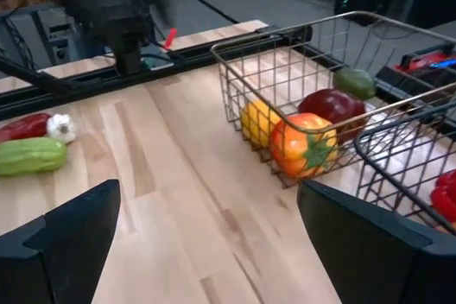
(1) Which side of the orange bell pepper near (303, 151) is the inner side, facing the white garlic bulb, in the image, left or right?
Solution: left
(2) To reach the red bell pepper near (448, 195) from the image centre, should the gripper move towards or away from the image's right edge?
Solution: towards
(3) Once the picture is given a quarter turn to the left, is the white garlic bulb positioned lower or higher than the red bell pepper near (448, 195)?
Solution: lower
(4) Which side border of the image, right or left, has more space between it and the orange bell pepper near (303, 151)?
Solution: left
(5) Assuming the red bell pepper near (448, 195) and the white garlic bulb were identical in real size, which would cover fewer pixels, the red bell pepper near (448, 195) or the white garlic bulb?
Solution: the white garlic bulb
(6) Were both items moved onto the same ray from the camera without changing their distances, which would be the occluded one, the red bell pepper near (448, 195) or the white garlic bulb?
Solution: the white garlic bulb
